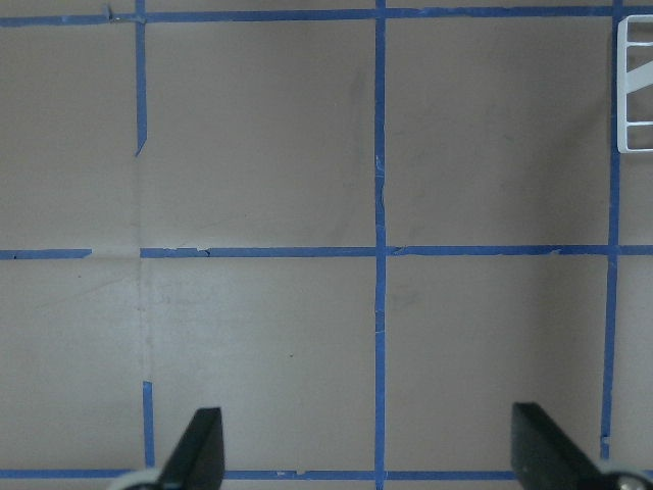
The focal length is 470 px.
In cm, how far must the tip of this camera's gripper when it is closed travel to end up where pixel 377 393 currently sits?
35.4

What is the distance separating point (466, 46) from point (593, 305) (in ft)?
0.970

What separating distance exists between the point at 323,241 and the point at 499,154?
199mm

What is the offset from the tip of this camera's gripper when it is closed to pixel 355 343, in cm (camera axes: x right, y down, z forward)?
(1.3, 4.6, 33.5)

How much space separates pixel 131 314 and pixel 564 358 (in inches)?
17.97

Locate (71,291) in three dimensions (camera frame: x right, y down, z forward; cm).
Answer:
(-27.4, 5.2, 49.6)

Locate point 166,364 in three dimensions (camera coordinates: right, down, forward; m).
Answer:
(-0.175, 0.130, 0.499)

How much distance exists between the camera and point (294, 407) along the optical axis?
0.500 meters

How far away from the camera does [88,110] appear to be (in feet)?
1.586

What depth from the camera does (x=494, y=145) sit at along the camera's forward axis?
18.87 inches

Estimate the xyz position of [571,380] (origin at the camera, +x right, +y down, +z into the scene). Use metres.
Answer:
(0.251, 0.145, 0.493)

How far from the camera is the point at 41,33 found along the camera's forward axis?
47.9 cm

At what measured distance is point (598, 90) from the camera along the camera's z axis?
474 mm

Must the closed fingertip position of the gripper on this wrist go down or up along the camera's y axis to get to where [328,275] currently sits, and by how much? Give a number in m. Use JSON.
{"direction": "up", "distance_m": 0.026}

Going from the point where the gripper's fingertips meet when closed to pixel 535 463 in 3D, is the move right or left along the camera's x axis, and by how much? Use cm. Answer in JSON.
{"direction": "right", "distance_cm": 4.5}

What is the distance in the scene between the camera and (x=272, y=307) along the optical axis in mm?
494

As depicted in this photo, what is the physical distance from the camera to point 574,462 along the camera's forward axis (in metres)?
0.111

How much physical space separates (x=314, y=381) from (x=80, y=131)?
1.167 ft

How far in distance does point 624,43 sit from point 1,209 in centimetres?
65.6

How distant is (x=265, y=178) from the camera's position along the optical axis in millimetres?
485

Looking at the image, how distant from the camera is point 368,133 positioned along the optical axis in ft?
1.576

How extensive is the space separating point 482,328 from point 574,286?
0.104m
